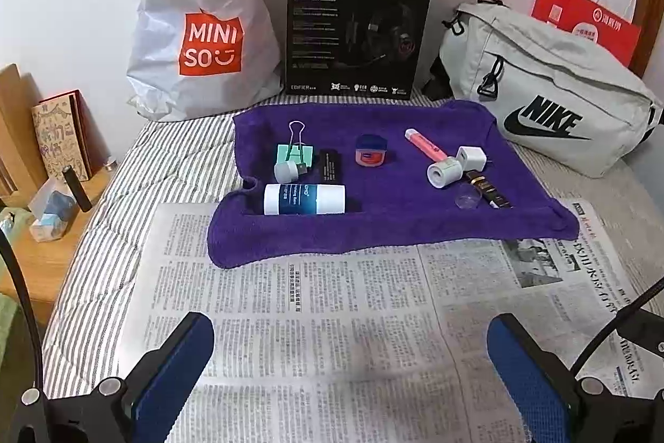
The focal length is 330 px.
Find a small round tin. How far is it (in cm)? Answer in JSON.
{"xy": [371, 149], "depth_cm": 36.9}
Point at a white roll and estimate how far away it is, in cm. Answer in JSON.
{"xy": [444, 173], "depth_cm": 35.4}
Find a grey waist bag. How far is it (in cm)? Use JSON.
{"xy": [549, 90], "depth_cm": 39.8}
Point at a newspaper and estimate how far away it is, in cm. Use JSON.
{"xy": [333, 331], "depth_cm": 25.0}
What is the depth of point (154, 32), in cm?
33.7
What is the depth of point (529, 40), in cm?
38.9
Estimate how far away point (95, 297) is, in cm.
24.0
